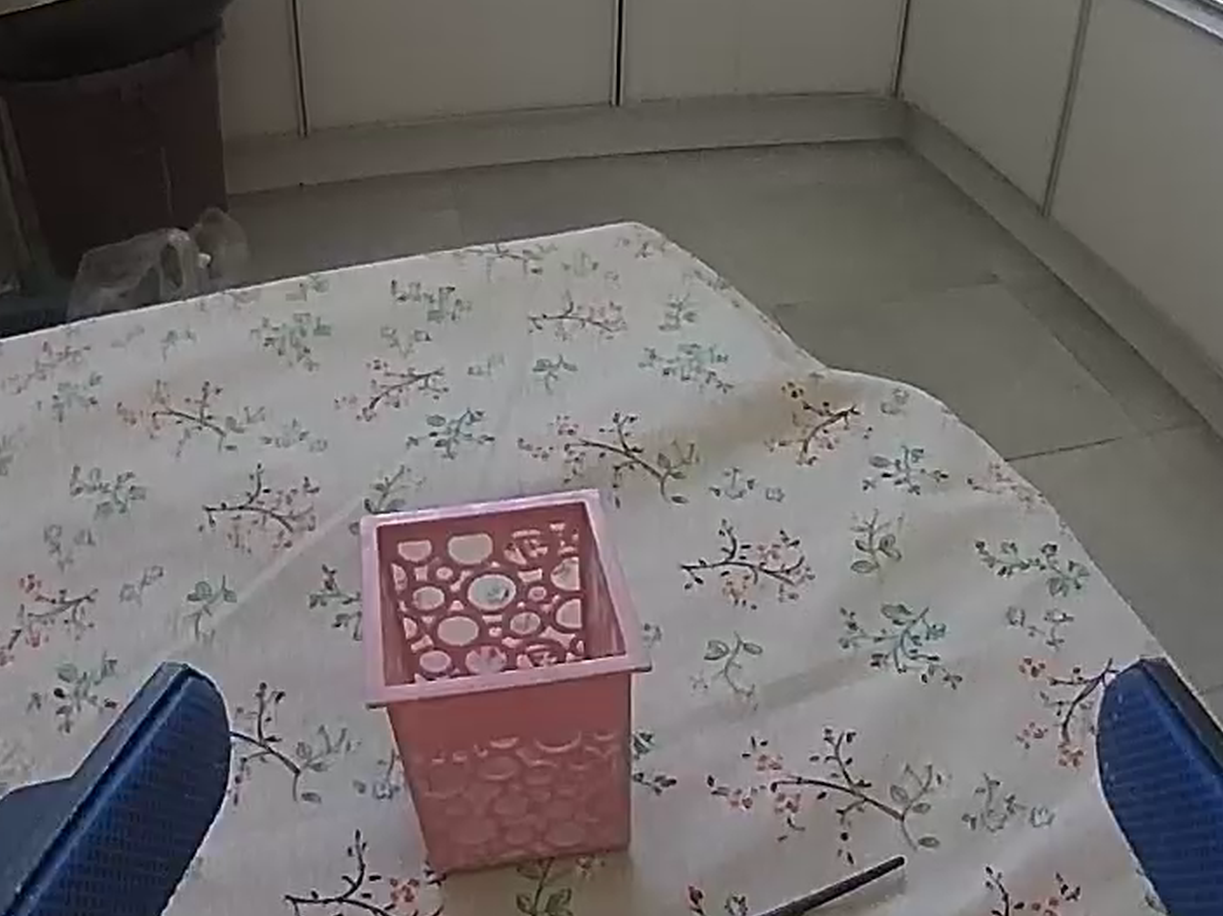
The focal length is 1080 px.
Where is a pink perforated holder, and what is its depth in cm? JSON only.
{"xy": [499, 636], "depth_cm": 35.2}
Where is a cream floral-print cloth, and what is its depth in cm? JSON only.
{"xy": [887, 643], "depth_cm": 42.5}
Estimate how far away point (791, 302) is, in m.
1.173
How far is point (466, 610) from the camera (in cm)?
34.5
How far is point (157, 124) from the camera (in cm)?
96.1
